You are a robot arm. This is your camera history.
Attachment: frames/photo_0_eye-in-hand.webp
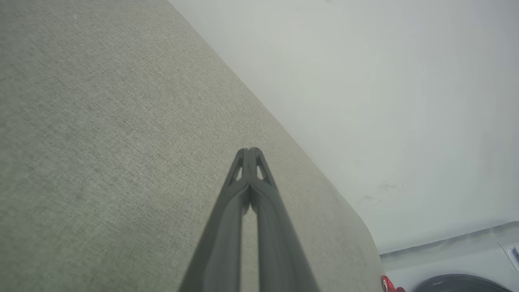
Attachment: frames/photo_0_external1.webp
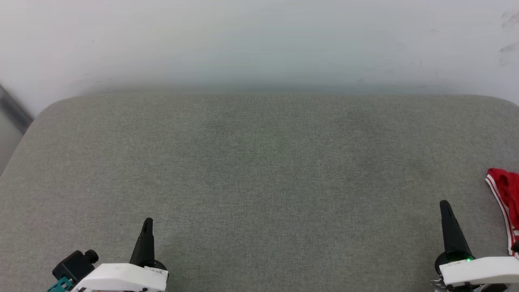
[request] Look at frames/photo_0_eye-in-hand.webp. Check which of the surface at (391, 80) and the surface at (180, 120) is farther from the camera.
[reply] The surface at (391, 80)
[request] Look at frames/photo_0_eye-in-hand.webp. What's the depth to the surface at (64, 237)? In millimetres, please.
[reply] 116 millimetres
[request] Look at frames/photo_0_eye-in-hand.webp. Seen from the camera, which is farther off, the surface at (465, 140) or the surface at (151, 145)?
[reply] The surface at (465, 140)
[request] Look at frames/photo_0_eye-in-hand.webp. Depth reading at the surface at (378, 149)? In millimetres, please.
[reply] 717 millimetres
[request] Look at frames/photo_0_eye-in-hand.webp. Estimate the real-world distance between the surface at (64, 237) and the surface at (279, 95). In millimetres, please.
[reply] 603 millimetres
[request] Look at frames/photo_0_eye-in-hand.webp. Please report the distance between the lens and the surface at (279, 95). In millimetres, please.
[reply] 651 millimetres
